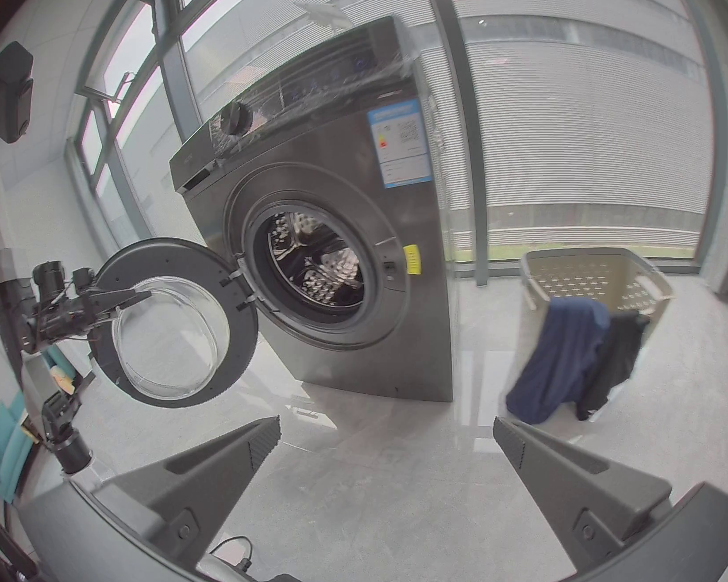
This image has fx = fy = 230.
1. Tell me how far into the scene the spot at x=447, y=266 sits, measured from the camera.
36.9cm
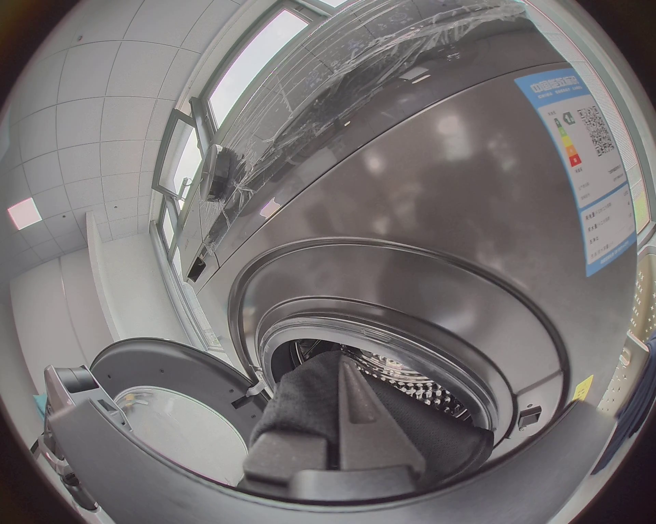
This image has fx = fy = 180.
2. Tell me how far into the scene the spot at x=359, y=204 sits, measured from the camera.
9.7cm
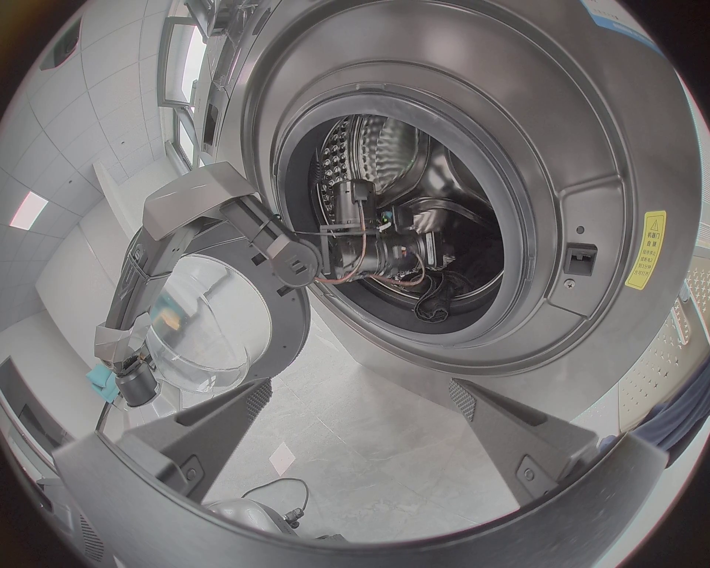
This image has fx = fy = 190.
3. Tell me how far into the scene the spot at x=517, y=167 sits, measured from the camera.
7.8cm
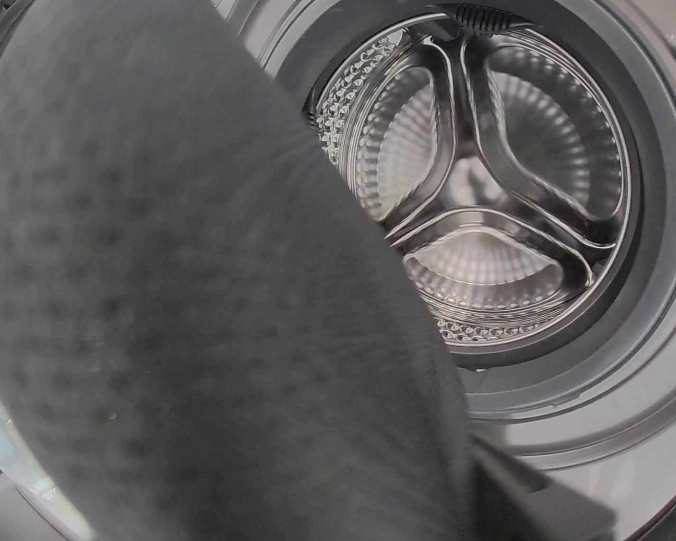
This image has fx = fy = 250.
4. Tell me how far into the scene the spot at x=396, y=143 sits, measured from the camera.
40.9cm
